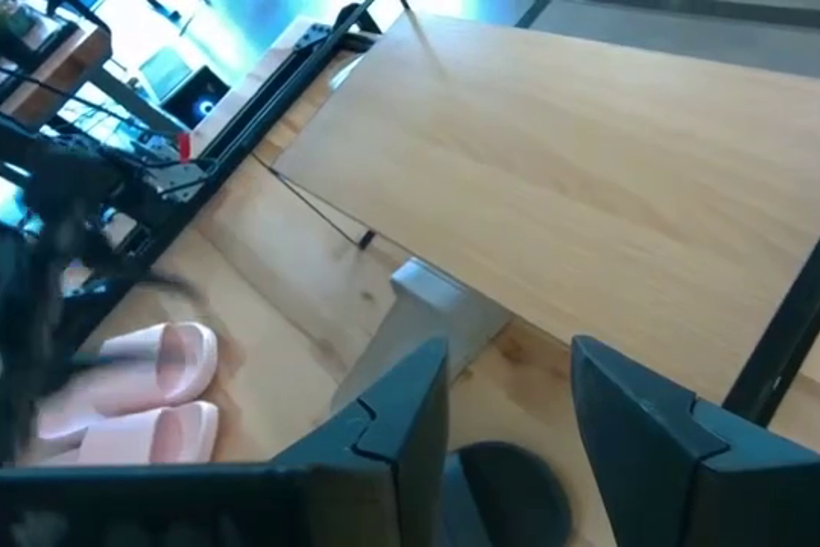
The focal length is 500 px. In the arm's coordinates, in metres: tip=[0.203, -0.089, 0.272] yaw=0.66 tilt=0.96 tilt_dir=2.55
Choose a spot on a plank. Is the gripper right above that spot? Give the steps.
Plank: pixel (620, 196)
Spot straight below the gripper: (621, 457)
Error right in the image ≈ 0.019 m
Error up in the image ≈ 0.134 m
Image right, in the arm's axes = (cos(yaw), sin(yaw)) = (cos(0.66), sin(0.66)) = (0.790, 0.613)
Image up, in the arm's axes = (-sin(yaw), cos(yaw)) = (-0.613, 0.790)
Move = error right · image right + error up · image up = 0.019 · (0.790, 0.613) + 0.134 · (-0.613, 0.790) = (-0.067, 0.118) m
Target = tip + move = (0.203, -0.089) + (-0.067, 0.118) = (0.136, 0.029) m
Distance to move = √((-0.067)² + 0.118²) = 0.136 m
Lined up (within 0.02 m)? 0.136 ≥ 0.02, so no
